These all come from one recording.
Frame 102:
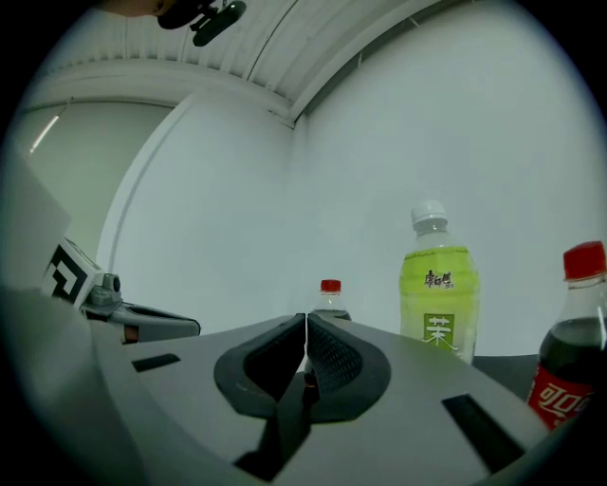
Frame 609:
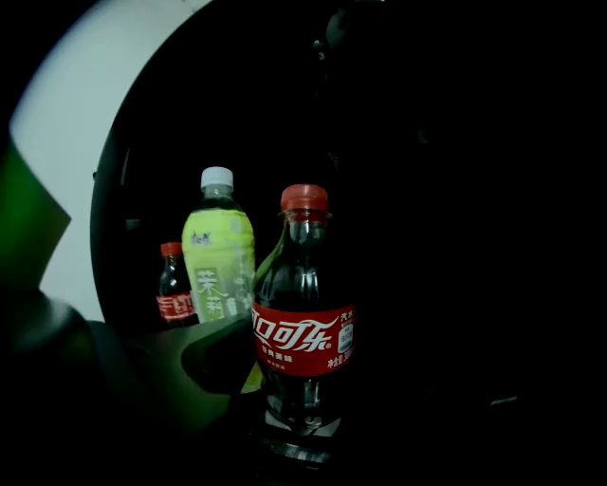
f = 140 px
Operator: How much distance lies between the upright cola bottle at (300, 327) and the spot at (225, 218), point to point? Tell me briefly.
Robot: About 9.1 centimetres, straight-line.
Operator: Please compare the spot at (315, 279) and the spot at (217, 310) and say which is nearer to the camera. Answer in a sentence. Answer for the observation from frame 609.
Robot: I'd say the spot at (315, 279).
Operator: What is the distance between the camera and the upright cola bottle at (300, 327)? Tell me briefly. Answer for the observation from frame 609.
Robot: Around 5.7 centimetres.
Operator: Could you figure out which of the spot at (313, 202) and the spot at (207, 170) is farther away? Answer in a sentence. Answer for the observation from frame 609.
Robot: The spot at (207, 170) is the farther one.
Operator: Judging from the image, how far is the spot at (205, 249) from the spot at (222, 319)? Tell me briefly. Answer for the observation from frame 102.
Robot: Around 37.1 centimetres.
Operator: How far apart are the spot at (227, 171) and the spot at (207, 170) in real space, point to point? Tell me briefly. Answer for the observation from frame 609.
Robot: approx 1.9 centimetres
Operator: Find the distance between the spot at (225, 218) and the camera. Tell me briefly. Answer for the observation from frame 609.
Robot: 9.9 centimetres, roughly.
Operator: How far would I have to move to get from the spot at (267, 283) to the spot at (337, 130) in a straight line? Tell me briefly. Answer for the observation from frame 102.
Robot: Best guess: 101.7 centimetres.
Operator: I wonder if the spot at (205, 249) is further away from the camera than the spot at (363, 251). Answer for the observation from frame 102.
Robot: yes
